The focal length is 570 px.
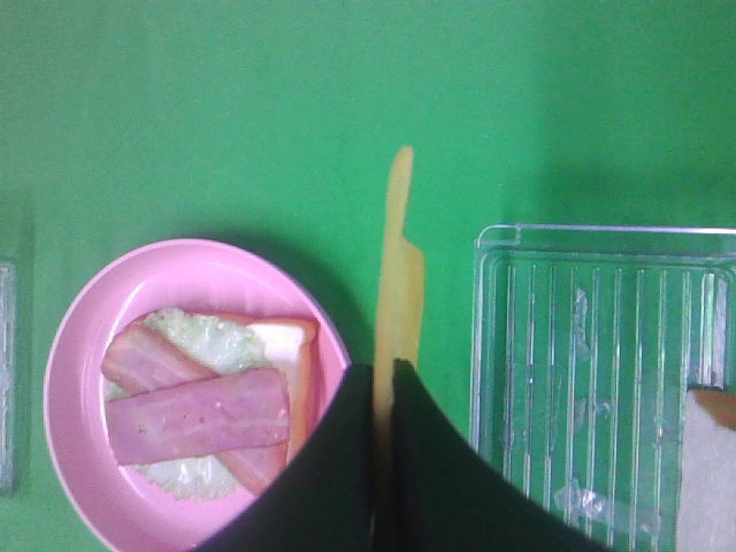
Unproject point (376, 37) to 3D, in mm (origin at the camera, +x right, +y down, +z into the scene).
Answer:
(5, -133, 351)

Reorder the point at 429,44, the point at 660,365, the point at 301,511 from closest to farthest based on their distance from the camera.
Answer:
the point at 301,511, the point at 660,365, the point at 429,44

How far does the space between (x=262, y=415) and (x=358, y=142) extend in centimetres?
17.1

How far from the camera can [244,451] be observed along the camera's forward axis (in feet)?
1.093

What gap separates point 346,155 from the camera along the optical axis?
0.355 metres

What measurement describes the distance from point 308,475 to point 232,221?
0.311 m

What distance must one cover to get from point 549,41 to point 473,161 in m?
0.077

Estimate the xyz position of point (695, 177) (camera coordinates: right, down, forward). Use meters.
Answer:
(0.173, -0.041, 0.308)

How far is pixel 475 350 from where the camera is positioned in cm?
33.5

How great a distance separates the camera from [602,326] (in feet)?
1.044

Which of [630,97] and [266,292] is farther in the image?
[266,292]

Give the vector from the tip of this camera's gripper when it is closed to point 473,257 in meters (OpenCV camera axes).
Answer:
(0.061, -0.031, 0.216)

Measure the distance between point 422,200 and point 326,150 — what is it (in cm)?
6.9

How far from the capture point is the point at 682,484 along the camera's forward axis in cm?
30.2

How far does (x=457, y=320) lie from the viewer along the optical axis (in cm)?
33.8

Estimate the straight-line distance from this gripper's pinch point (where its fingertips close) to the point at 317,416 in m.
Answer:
0.242

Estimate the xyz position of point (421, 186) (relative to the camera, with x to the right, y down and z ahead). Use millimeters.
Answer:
(32, -41, 344)

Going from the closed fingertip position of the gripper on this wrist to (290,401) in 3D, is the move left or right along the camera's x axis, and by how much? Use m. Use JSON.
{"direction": "left", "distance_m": 0.045}

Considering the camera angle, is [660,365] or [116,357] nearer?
[660,365]

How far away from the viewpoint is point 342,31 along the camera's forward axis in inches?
14.03

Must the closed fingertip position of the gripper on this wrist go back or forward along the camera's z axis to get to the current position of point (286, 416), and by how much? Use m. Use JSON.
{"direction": "forward", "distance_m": 0.199}

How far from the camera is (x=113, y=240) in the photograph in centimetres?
39.6

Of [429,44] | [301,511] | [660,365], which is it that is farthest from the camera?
[429,44]

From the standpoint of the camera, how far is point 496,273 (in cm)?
33.2

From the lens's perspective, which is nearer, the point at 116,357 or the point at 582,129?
the point at 582,129

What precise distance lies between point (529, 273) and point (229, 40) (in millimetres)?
240

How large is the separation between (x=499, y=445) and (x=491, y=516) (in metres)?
0.282
